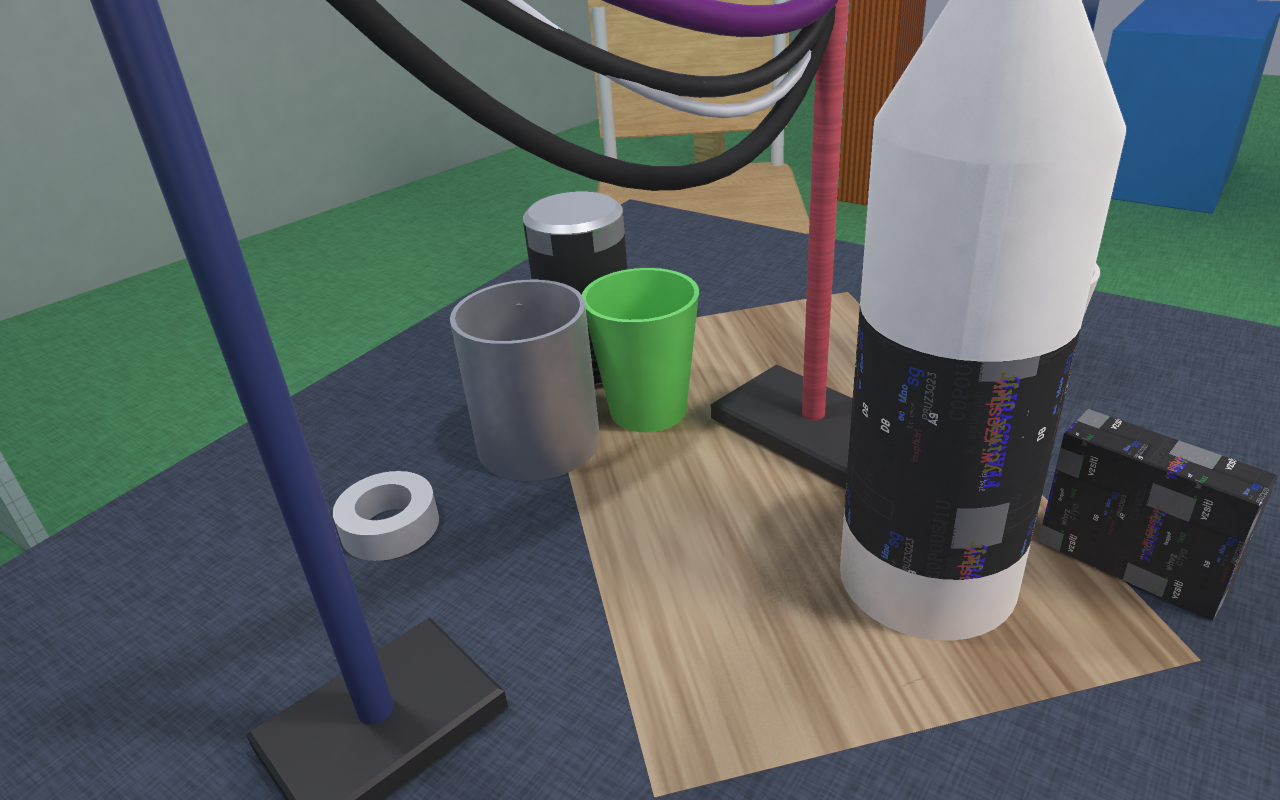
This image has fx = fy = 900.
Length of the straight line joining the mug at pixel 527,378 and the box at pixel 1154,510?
324 millimetres

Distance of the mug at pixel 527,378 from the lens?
511 millimetres

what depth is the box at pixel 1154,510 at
424 millimetres

